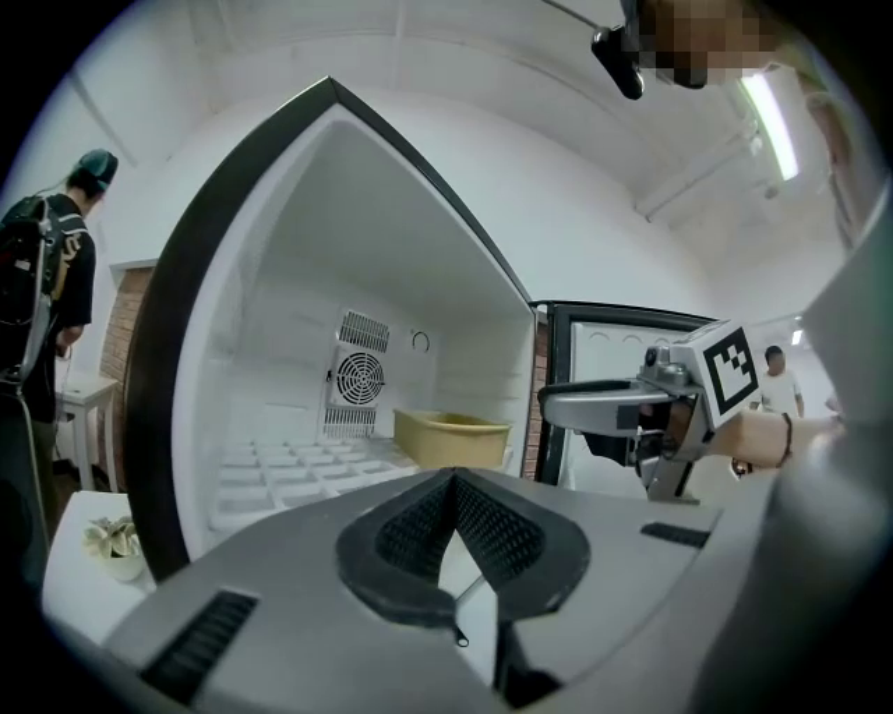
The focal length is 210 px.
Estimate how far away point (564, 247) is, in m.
0.71
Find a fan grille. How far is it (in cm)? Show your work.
Position in the image: (360, 375)
Edge pixels: (359, 353), (359, 405)
Span in pixels = 405 - 353 = 52 px
Real span ≈ 8.1 cm
Depth = focal length × real span / span in pixels = 210 × 8.1 / 52 = 32.7 cm
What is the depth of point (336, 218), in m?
0.16
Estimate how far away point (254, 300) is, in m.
0.19
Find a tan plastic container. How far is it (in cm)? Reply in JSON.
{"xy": [436, 439], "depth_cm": 19.4}
